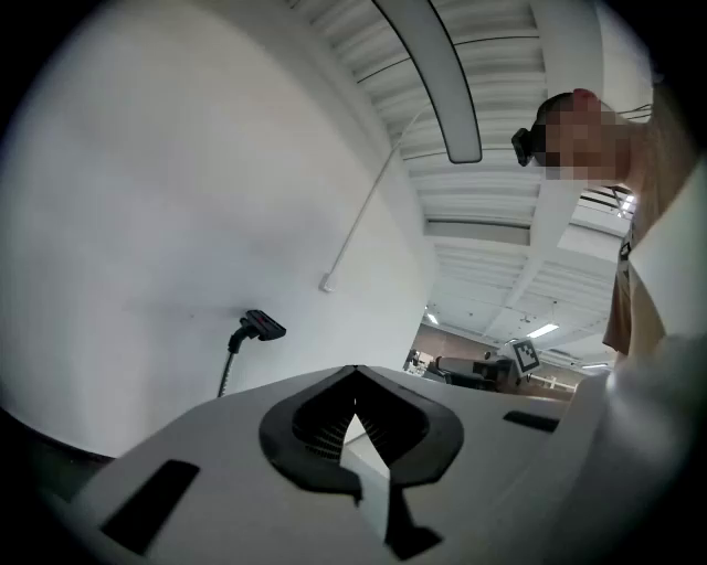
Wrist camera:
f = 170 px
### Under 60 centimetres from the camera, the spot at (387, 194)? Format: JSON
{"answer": false}

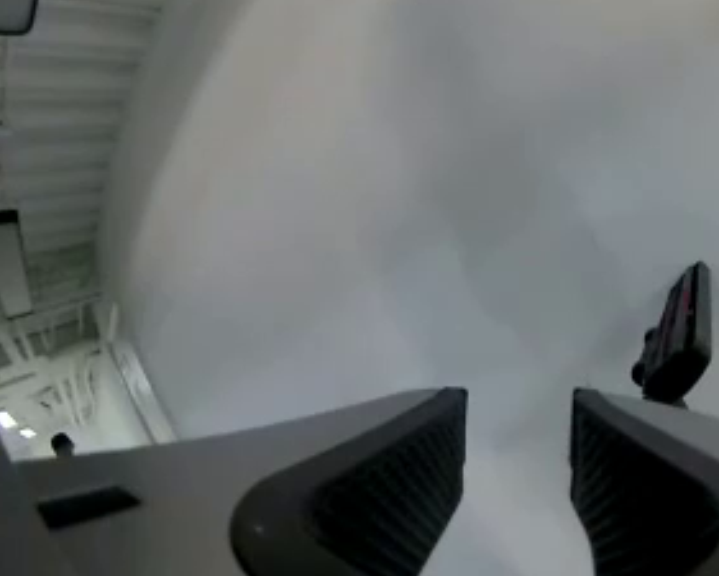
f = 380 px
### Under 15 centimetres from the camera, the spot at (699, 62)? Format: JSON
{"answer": false}

